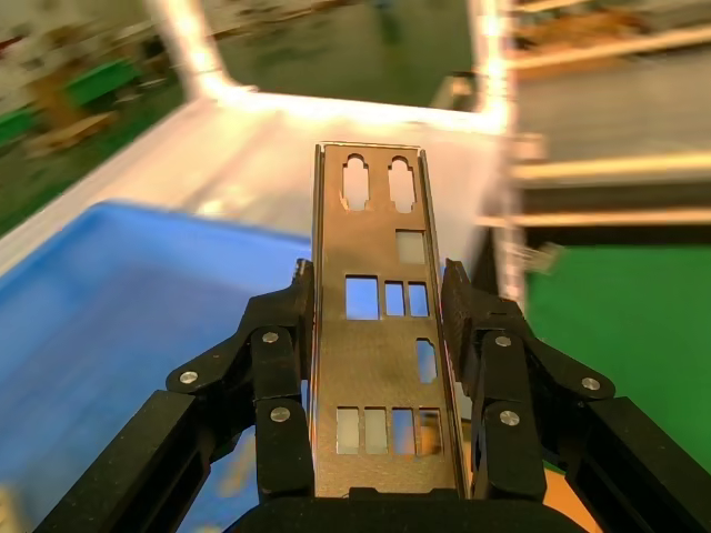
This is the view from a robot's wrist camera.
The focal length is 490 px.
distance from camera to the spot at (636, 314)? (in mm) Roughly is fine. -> About 661 mm from the camera.
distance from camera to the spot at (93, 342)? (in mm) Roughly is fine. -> About 445 mm from the camera.
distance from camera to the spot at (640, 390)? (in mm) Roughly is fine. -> About 579 mm from the camera.
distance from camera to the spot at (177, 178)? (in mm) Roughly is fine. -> About 694 mm from the camera.
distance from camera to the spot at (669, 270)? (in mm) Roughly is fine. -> About 701 mm from the camera.
